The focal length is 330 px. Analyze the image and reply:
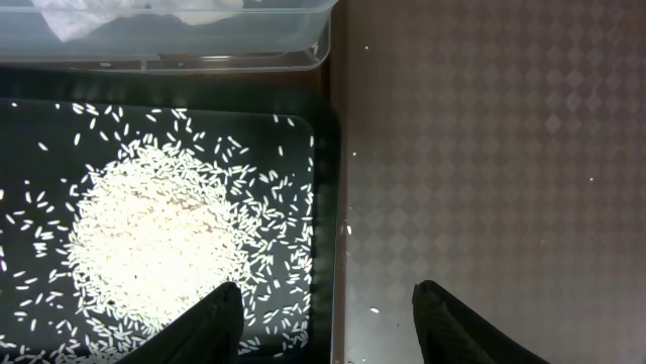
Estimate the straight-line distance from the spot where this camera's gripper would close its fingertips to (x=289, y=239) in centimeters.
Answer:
13.2

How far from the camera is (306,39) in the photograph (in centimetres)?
20.6

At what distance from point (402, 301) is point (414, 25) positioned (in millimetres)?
199

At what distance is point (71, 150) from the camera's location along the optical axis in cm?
20.2

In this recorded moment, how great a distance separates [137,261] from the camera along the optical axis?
0.210 meters

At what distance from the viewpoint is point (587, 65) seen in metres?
0.255

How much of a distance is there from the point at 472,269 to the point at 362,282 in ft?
0.281

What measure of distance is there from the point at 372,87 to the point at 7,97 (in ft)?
0.746

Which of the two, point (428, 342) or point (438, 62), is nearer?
point (428, 342)

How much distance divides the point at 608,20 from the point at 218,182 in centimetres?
32.2

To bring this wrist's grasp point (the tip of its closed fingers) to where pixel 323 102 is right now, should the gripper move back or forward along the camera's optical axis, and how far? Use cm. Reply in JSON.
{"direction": "forward", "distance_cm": 9.9}

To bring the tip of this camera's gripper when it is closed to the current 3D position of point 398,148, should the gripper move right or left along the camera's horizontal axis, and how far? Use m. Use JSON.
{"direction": "right", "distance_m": 0.053}

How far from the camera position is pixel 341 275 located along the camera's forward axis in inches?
9.08

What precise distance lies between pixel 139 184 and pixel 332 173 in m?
0.124

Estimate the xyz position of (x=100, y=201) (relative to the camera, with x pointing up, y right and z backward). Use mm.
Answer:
(-12, -142, -206)

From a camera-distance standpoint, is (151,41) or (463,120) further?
(463,120)

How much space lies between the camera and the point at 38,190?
0.200 metres

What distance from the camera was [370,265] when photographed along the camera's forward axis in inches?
9.20

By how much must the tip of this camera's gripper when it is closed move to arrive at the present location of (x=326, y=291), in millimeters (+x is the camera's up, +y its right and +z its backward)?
(-41, 2, -130)

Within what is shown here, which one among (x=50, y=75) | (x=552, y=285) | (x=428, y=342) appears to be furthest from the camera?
(x=552, y=285)

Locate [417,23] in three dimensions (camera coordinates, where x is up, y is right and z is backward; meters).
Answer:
(0.113, 0.066, -0.233)

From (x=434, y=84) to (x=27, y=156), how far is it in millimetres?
270

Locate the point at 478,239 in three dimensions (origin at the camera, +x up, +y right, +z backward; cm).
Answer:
(-4.2, 11.5, -24.6)

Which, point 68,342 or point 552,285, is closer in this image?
point 68,342

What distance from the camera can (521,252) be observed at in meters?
0.251

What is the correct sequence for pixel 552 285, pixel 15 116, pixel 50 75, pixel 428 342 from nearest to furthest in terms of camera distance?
1. pixel 428 342
2. pixel 50 75
3. pixel 15 116
4. pixel 552 285

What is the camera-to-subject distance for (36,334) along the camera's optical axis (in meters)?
0.203
